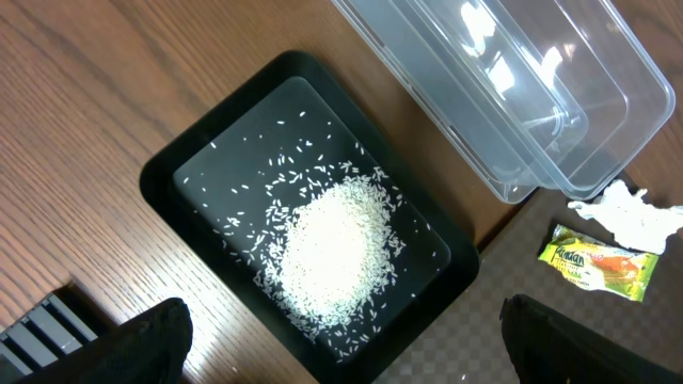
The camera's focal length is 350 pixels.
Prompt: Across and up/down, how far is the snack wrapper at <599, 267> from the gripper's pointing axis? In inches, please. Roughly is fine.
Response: 11 in right and 7 in down

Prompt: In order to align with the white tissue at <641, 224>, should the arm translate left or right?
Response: right

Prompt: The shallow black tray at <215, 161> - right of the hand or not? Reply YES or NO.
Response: NO

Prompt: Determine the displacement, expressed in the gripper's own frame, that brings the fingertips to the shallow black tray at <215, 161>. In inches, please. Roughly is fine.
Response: 5 in left, 2 in down and 9 in forward

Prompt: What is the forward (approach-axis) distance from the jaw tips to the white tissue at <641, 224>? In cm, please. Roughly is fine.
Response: 26 cm

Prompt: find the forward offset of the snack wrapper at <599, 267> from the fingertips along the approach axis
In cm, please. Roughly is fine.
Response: 23 cm

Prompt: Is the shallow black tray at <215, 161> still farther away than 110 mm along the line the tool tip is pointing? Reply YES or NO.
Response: YES

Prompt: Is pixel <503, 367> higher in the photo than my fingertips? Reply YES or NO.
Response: NO

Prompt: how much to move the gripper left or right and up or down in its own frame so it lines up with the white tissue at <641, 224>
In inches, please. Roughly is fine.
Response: 13 in right and 5 in down

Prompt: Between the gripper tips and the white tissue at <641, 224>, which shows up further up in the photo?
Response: the white tissue at <641, 224>

